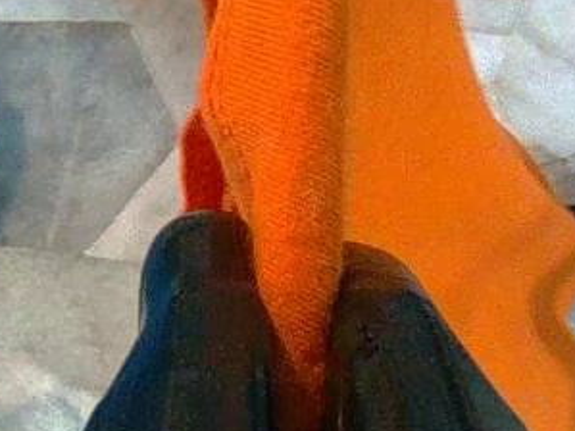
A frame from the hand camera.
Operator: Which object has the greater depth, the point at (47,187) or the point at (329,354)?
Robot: The point at (47,187).
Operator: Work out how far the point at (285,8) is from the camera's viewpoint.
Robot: Roughly 7.9 cm from the viewpoint.
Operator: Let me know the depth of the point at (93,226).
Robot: I'd say 83.2 cm.
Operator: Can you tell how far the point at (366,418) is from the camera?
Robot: Looks like 6.5 cm.
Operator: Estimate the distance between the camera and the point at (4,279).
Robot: I'd estimate 83.2 cm.
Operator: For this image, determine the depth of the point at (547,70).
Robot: Roughly 79.1 cm from the viewpoint.
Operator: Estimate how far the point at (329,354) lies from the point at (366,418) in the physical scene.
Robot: Straight line: 0.9 cm.
